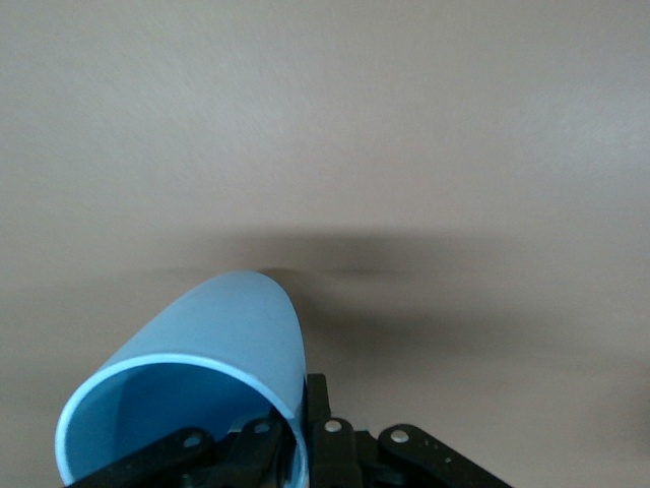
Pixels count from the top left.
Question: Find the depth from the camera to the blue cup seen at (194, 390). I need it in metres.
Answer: 0.184

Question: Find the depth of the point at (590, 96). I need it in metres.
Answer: 0.259

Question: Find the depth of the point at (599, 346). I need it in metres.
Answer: 0.301

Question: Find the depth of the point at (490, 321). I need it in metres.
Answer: 0.285

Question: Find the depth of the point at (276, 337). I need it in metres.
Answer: 0.149

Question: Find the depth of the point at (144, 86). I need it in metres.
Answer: 0.227

